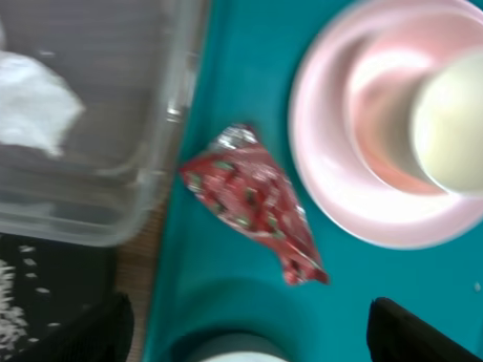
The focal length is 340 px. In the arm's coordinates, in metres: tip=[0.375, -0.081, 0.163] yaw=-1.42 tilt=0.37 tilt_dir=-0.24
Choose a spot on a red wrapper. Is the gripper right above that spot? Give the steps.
Red wrapper: at (235, 178)
Where the gripper would land: (219, 214)
Gap right in the image ≈ 0.011 m
Gap up in the image ≈ 0.026 m
Image right, in the arm's axes = (cos(yaw), sin(yaw)) = (cos(-1.42), sin(-1.42)) = (0.150, -0.989)
Image up, in the arm's axes = (-sin(yaw), cos(yaw)) = (0.989, 0.150)
Move = gap right · image right + gap up · image up = 0.011 · (0.150, -0.989) + 0.026 · (0.989, 0.150) = (0.027, -0.007) m
Target = tip + move = (0.375, -0.081) + (0.027, -0.007) = (0.402, -0.088) m
Distance to move = √(0.027² + (-0.007)²) = 0.028 m
Lined up (within 0.02 m)? 0.028 ≥ 0.02, so no
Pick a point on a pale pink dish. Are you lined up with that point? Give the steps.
Pale pink dish: at (401, 220)
Where the gripper would land: (219, 214)
Gap right in the image ≈ 0.143 m
Gap up in the image ≈ -0.010 m
Image right, in the arm's axes = (cos(yaw), sin(yaw)) = (cos(-1.42), sin(-1.42)) = (0.150, -0.989)
Image up, in the arm's axes = (-sin(yaw), cos(yaw)) = (0.989, 0.150)
Move = gap right · image right + gap up · image up = 0.143 · (0.150, -0.989) + (-0.010) · (0.989, 0.150) = (0.012, -0.143) m
Target = tip + move = (0.375, -0.081) + (0.012, -0.143) = (0.387, -0.224) m
Distance to move = √(0.012² + (-0.143)²) = 0.144 m
Lined up (within 0.02 m)? 0.144 ≥ 0.02, so no
